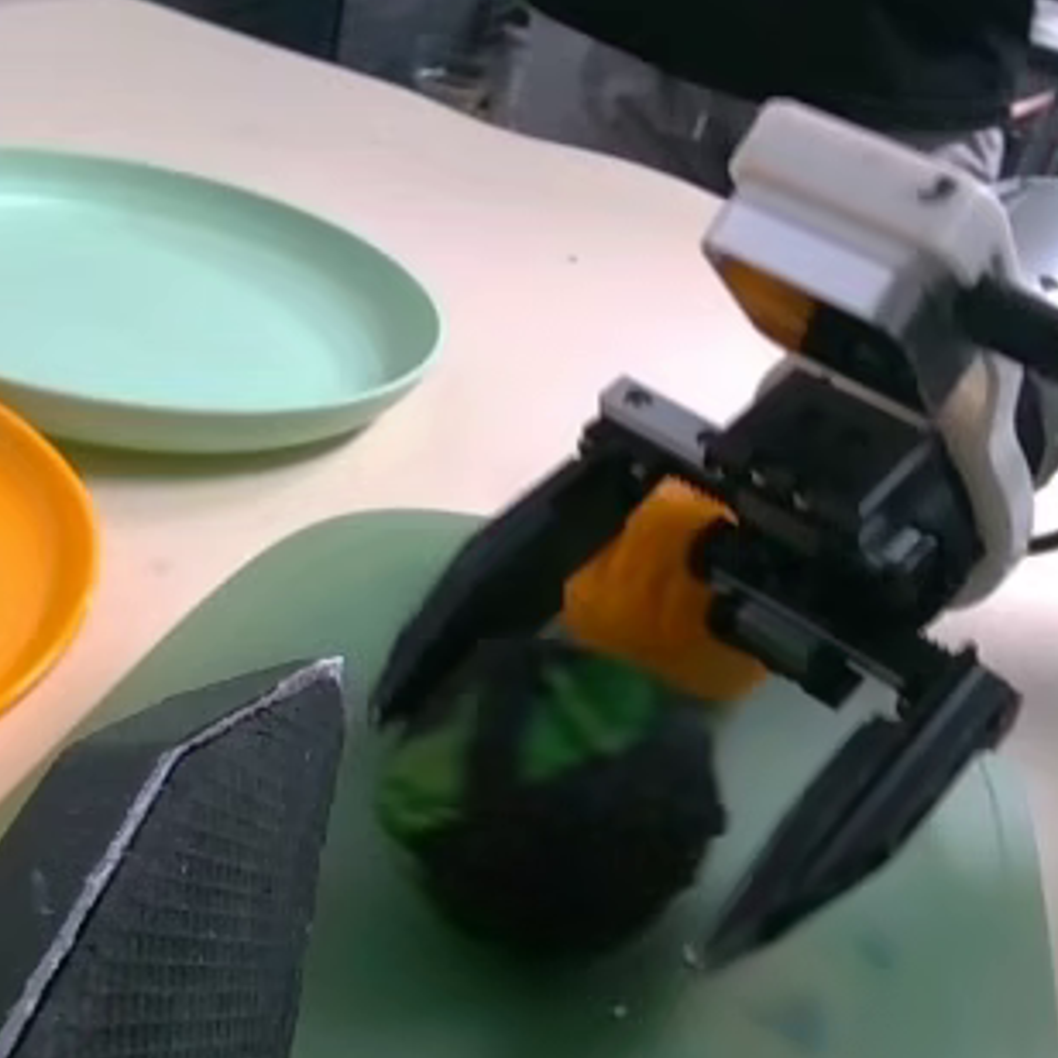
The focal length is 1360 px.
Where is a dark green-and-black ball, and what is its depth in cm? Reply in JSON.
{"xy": [547, 791], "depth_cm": 23.3}
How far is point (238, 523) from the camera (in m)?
0.363
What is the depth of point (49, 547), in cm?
31.2
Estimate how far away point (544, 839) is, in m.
0.234
